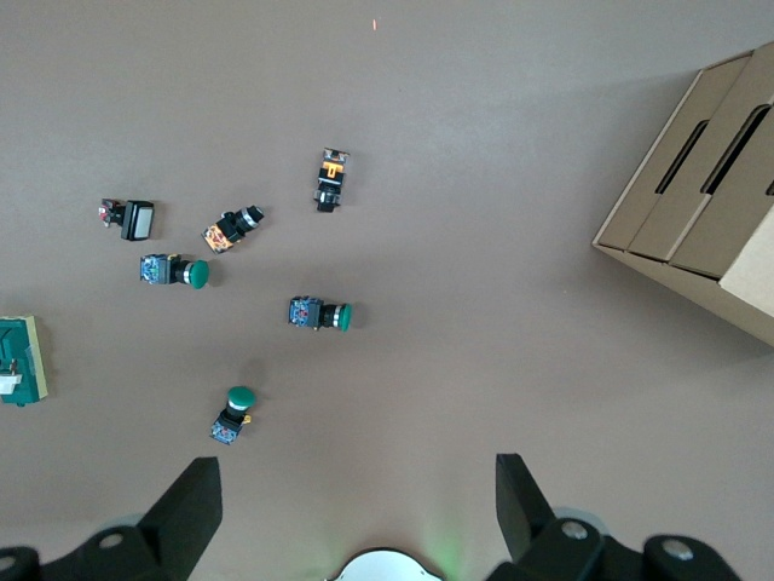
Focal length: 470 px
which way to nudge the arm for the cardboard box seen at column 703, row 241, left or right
Right, as far as I can tell.
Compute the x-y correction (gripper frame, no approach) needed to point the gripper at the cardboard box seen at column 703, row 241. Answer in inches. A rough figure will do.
Move the gripper 11 inches right and 3 inches up.
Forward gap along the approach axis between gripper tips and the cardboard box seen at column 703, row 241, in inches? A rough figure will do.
Roughly 10 inches.
